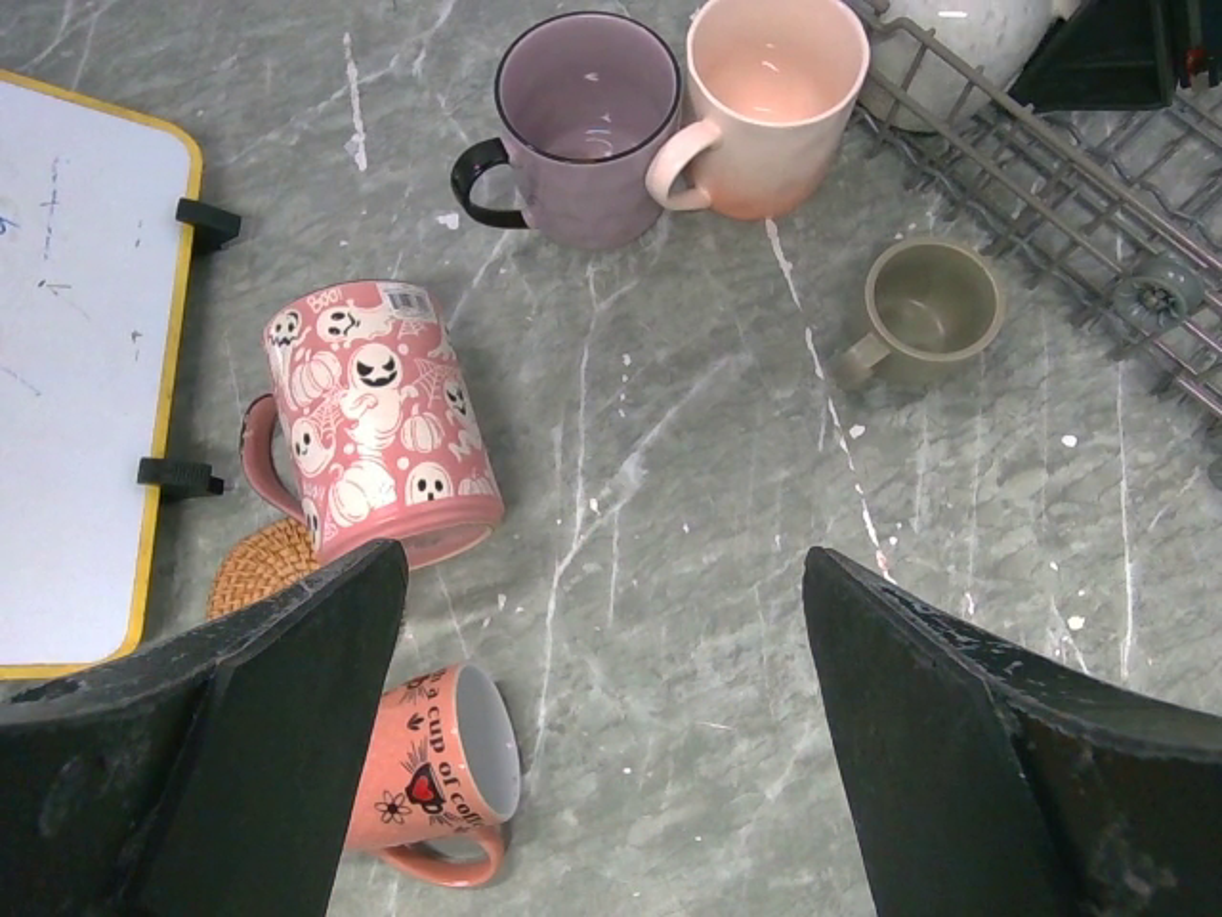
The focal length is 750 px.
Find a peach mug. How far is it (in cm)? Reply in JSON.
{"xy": [778, 67], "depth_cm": 39.3}
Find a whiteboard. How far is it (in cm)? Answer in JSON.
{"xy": [96, 172], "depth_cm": 38.9}
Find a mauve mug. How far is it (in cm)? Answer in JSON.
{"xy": [587, 81], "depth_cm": 39.6}
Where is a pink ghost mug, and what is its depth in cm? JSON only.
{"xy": [371, 402], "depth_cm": 31.6}
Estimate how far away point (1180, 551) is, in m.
0.376
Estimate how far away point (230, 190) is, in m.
0.445
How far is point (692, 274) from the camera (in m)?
0.423
